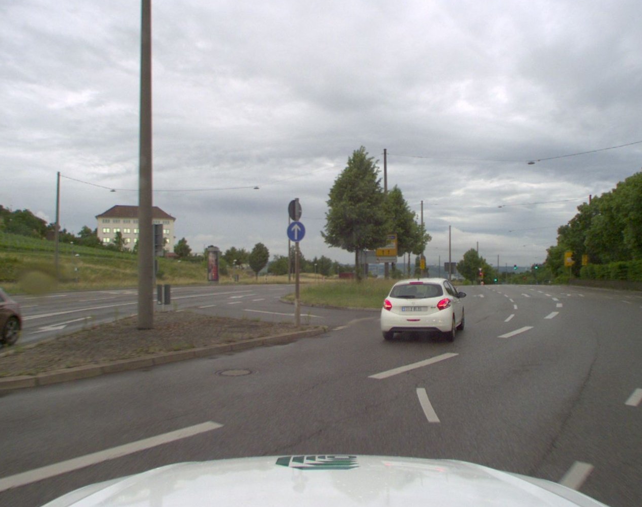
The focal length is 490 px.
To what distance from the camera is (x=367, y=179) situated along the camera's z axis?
3501cm

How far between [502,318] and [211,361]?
11.6m

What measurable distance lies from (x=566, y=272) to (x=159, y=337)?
73.7 m

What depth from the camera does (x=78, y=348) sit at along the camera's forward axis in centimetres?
961

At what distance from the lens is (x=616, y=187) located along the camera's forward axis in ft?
173

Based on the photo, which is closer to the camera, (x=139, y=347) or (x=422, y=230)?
(x=139, y=347)

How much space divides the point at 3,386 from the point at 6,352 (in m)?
2.86

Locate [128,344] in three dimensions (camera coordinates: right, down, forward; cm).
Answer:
(-397, 185, 998)

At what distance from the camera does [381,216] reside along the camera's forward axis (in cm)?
3434

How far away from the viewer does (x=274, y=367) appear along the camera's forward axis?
839 centimetres

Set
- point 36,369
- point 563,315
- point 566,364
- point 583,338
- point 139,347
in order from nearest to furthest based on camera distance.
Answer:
point 36,369, point 566,364, point 139,347, point 583,338, point 563,315

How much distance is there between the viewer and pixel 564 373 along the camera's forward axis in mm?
7547

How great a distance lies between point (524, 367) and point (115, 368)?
673 centimetres

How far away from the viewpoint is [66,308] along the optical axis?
21155mm

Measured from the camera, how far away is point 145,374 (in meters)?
8.17

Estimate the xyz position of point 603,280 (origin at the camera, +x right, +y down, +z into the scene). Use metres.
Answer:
(27.85, 2.70, 49.59)

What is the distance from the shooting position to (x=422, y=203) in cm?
7122

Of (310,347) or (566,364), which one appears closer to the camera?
(566,364)

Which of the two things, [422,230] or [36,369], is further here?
[422,230]

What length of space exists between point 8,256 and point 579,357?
267 feet

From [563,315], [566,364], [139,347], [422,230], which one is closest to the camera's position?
[566,364]

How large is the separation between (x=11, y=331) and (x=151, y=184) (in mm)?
4793

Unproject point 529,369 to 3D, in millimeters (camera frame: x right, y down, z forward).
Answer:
(3272, 1821, 7814)
